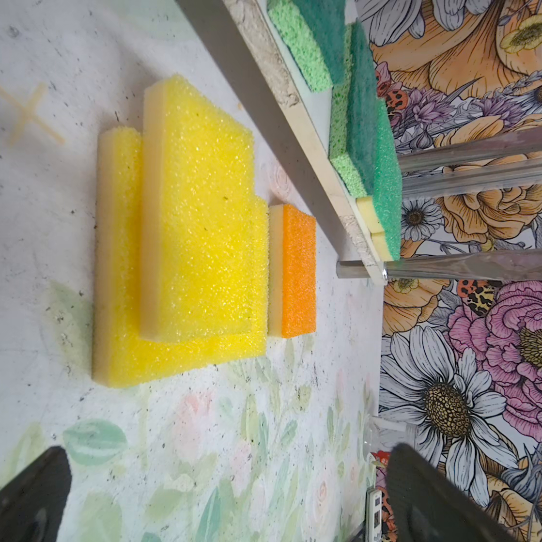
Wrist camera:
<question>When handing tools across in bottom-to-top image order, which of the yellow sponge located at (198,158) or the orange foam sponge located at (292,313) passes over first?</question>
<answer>the orange foam sponge</answer>
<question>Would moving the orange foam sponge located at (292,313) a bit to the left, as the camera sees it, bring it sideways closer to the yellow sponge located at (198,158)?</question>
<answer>yes</answer>
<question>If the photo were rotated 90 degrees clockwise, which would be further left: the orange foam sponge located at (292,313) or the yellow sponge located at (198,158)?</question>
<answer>the orange foam sponge</answer>
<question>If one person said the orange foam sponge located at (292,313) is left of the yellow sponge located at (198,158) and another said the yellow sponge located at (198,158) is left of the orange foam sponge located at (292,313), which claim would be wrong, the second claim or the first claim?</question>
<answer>the first claim</answer>
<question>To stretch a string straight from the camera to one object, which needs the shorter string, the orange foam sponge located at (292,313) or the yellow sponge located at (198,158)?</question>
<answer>the yellow sponge</answer>
